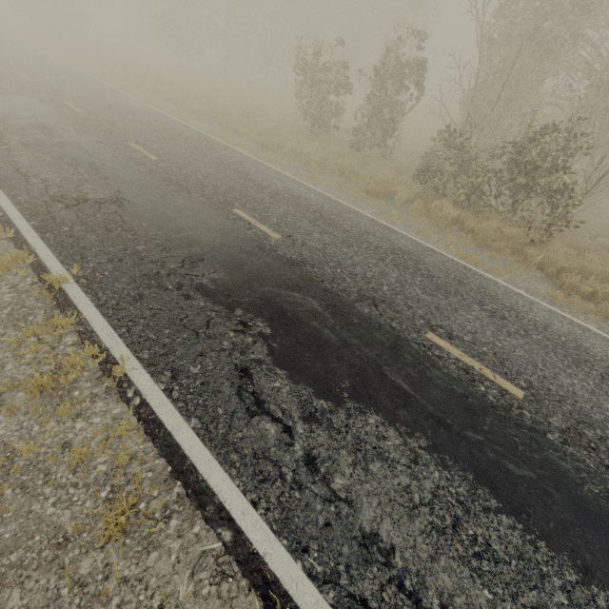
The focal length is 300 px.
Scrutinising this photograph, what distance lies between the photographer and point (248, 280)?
512cm

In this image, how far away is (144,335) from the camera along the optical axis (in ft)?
12.9

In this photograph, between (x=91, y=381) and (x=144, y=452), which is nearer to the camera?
(x=144, y=452)

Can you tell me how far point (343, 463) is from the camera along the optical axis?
3125 mm

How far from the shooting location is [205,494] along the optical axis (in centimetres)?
277

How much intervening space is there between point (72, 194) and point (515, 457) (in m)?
8.69

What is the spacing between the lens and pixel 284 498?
111 inches

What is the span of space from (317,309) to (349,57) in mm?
31564

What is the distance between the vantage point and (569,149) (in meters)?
9.19

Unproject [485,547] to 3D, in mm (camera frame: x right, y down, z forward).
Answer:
(1655, 2219, 2779)

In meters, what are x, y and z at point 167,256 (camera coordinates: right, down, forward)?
(-2.35, -0.83, 5.24)

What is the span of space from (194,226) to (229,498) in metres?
4.97

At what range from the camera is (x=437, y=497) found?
3035 millimetres

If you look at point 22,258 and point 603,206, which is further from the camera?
point 603,206

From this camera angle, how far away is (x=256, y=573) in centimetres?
244

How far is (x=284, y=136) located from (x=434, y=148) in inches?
252

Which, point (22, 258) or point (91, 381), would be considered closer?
point (91, 381)

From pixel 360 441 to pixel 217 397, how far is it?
5.45ft

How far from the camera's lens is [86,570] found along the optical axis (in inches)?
92.0

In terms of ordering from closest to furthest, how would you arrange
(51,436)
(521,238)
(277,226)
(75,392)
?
(51,436)
(75,392)
(277,226)
(521,238)

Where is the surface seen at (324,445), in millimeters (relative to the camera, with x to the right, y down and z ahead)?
(217, 1501, 3234)

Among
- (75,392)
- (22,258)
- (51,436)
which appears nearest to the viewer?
(51,436)
